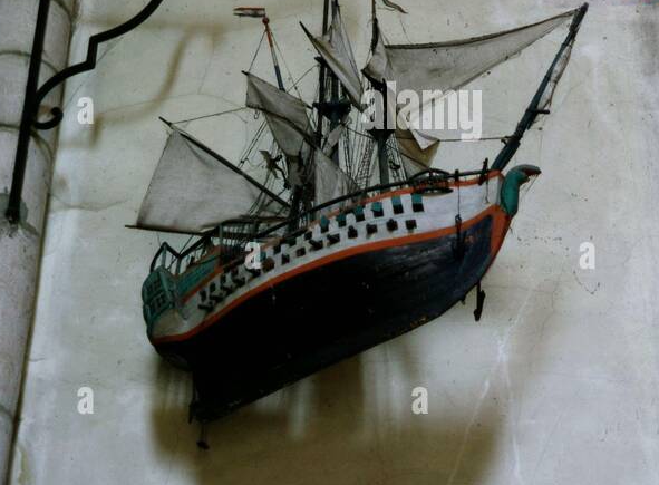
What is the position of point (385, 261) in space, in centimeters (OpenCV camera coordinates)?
(13, 5, 448)

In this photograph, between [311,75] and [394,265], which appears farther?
[311,75]

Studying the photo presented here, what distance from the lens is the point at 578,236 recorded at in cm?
531

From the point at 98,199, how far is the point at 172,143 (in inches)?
22.0

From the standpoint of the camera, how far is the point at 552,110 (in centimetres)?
550

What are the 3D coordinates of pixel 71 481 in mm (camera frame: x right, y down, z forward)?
(-695, 644, 5080)

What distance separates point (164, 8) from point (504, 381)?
5.52 ft

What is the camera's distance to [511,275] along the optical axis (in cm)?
527

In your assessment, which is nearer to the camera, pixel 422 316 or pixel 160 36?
pixel 422 316

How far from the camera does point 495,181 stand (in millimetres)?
4518

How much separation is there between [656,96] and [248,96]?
129 centimetres

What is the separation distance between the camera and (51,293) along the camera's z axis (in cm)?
539

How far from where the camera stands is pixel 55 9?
5.70 metres

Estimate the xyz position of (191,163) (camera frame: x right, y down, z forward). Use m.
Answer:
(-0.37, -0.22, 5.04)

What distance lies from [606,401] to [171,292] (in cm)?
122

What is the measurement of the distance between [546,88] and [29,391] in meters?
1.68

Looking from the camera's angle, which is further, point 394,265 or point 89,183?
point 89,183

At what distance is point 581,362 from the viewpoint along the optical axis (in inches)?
201

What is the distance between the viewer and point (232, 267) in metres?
4.69

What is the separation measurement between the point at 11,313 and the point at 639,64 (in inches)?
78.8

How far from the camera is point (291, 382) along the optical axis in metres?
4.94
